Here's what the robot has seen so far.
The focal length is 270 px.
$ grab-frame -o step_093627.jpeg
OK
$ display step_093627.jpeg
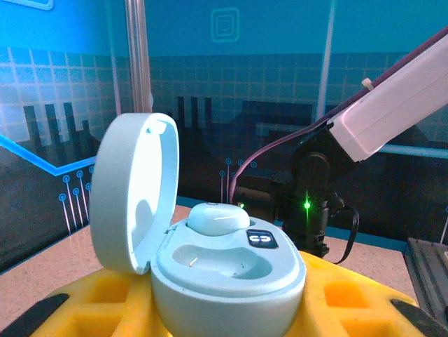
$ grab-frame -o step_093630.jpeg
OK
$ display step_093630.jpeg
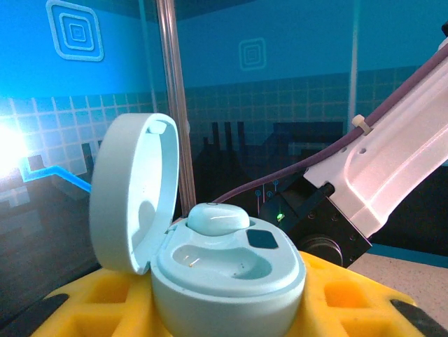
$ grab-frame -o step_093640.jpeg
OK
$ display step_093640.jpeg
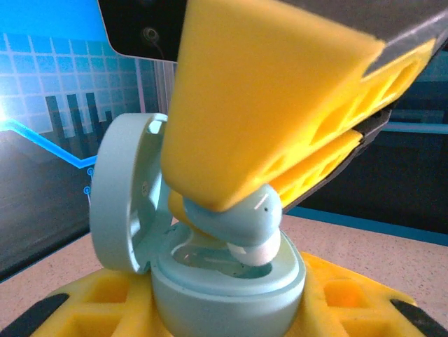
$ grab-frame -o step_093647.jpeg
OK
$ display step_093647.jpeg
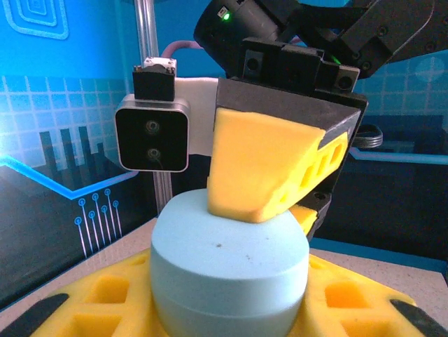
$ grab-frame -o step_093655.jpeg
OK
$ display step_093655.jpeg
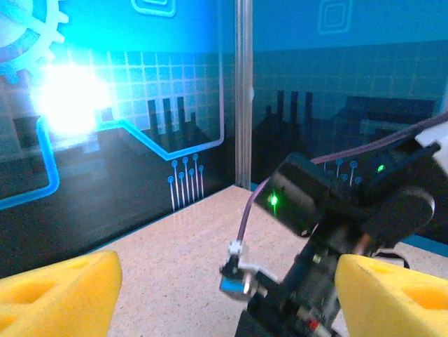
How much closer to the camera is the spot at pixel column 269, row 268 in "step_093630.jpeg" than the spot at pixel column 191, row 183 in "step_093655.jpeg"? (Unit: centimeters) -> 72.4 centimeters
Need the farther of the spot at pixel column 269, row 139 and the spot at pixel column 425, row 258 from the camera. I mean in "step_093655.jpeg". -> The spot at pixel column 269, row 139
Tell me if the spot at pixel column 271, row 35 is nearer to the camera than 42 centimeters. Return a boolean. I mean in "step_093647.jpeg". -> True
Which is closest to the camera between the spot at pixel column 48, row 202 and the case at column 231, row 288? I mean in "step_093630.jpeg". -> The case at column 231, row 288
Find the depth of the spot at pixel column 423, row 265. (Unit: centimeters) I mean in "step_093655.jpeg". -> 51.4 centimeters
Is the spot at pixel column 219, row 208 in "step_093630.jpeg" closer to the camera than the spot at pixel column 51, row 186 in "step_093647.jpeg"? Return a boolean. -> True
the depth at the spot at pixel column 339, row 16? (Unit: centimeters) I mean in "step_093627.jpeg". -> 56.1 centimeters
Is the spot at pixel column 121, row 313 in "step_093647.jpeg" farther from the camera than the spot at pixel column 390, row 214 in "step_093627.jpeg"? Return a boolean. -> False
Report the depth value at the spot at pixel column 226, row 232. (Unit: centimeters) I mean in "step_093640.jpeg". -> 5.1 centimeters
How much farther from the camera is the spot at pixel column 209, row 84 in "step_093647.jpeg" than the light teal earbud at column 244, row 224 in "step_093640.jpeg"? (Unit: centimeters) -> 11.1 centimeters
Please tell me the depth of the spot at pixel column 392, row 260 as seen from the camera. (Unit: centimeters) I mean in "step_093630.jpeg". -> 58.5 centimeters
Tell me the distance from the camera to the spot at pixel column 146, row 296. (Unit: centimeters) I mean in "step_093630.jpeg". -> 6.0 centimeters
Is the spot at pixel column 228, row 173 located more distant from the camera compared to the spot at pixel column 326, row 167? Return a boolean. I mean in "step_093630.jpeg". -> True
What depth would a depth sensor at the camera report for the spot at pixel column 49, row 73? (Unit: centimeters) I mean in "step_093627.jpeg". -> 56.3 centimeters
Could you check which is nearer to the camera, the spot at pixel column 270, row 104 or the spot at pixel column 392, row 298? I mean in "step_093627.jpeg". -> The spot at pixel column 392, row 298
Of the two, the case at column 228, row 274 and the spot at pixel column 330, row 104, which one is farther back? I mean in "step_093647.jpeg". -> The spot at pixel column 330, row 104
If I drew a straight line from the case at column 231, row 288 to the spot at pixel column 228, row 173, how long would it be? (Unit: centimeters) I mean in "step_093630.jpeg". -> 78.4 centimeters
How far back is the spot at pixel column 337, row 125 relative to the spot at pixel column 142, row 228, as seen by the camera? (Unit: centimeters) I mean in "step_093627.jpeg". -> 21.0 centimeters
